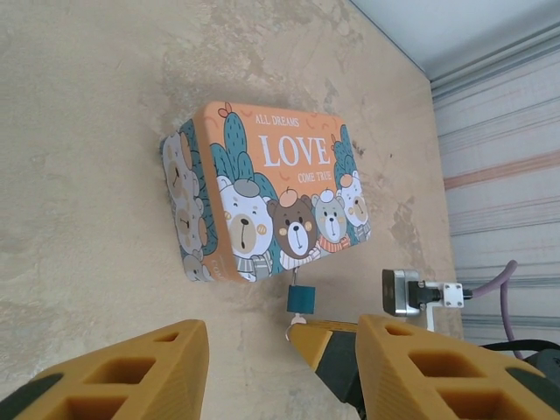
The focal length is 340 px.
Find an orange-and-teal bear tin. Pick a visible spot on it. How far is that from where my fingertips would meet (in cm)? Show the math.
Where the fingertips would meet: pixel (279, 332), depth ≈ 9.4 cm
Orange-and-teal bear tin: pixel (263, 179), depth ≈ 25.6 cm
Forward = object depth − fingertip depth = 25.6 − 9.4 = 16.2 cm
Right of the fingertips ≈ -1.0 cm
Down from the fingertips ≈ -5.5 cm
Distance = √(forward² + right² + down²) = √(16.2² + (-1.0)² + (-5.5)²) = 17.1 cm
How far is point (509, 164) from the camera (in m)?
0.694
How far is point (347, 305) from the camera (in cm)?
41.4
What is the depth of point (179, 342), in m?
0.077
